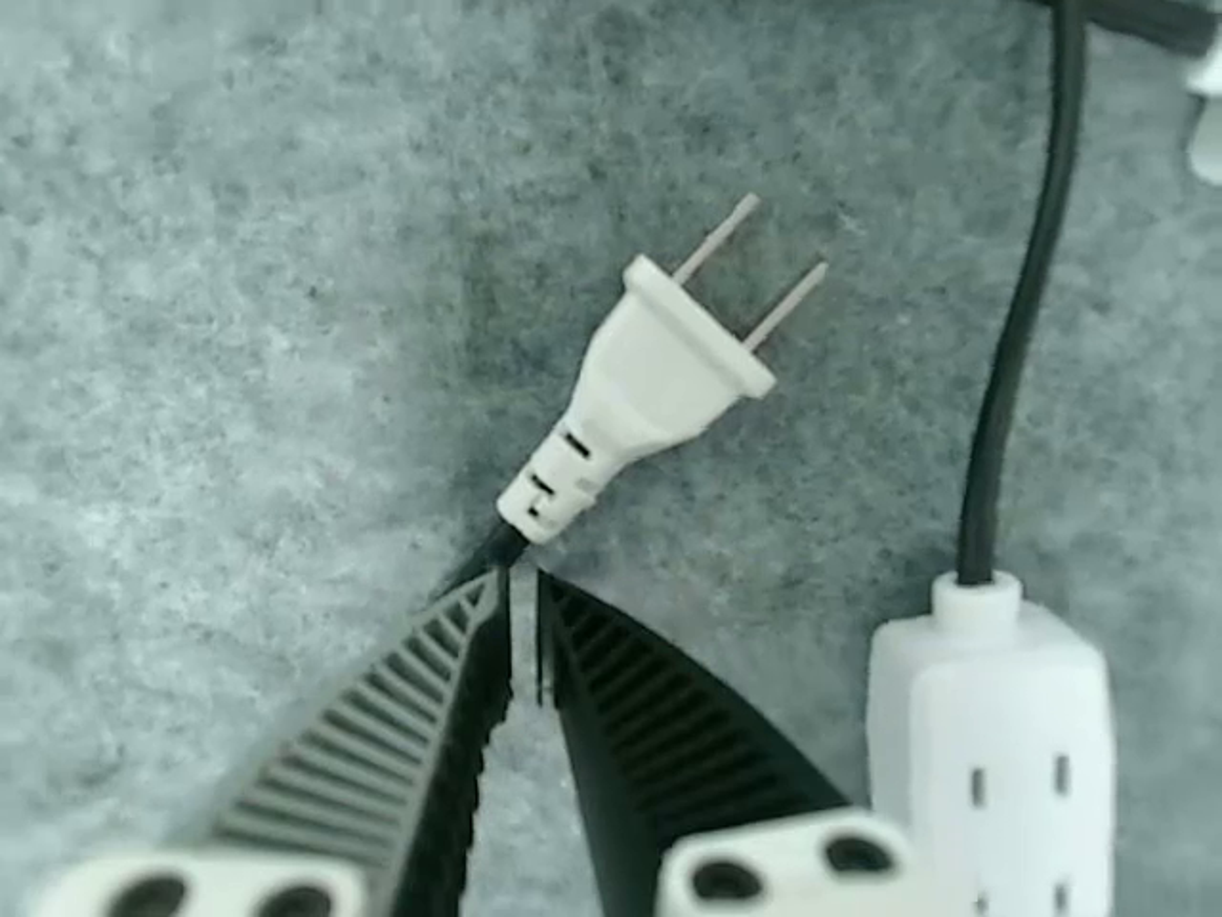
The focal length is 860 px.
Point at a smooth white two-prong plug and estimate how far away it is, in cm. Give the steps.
Pixel: (650, 383)
Edges: (590, 340), (722, 412)
Size in pixels = √((722 − 590)² + (412 − 340)²) = 150 px
Real size ≈ 2.0 cm
Distance from the camera = focal length × real size ÷ size in pixels = 860 × 2.0 ÷ 150 = 11.5 cm
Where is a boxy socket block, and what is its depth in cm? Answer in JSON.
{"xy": [993, 734], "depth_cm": 11.8}
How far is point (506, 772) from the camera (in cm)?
13.8
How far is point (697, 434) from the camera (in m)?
0.125
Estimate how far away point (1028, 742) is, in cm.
11.8
